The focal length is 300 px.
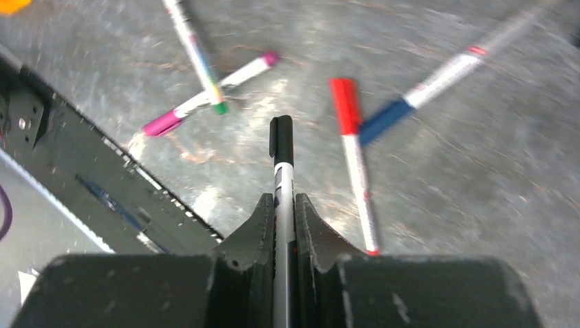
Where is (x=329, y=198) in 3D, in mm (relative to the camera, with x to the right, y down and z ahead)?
(32, 28, 243)

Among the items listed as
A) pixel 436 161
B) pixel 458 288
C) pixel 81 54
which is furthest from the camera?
pixel 81 54

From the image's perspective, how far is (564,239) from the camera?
0.20 metres

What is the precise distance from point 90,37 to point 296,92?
0.21 metres

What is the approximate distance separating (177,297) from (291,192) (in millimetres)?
114

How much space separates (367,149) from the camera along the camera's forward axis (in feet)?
0.73

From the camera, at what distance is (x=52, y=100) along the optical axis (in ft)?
1.02

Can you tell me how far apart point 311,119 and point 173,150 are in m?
0.14

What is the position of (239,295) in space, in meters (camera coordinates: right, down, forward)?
(-0.006, 0.016, 0.037)

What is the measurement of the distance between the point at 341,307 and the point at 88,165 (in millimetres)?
362

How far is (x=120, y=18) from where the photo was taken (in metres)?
0.26

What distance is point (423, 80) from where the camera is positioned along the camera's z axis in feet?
0.65

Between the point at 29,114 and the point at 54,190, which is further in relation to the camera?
the point at 54,190

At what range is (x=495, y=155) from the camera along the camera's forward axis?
0.20m

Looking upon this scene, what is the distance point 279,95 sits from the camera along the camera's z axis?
0.764 feet

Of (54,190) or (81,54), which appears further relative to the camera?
(54,190)

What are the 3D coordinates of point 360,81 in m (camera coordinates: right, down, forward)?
(0.050, -0.059, 0.211)

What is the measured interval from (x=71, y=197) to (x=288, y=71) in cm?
29.4

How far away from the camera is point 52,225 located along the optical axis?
364mm

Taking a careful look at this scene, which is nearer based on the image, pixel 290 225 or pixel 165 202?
pixel 290 225

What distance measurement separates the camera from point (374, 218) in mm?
234

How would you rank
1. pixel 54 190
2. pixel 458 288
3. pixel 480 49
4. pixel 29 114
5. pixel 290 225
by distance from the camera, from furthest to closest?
pixel 54 190 → pixel 29 114 → pixel 480 49 → pixel 290 225 → pixel 458 288

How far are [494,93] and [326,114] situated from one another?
4.27 inches
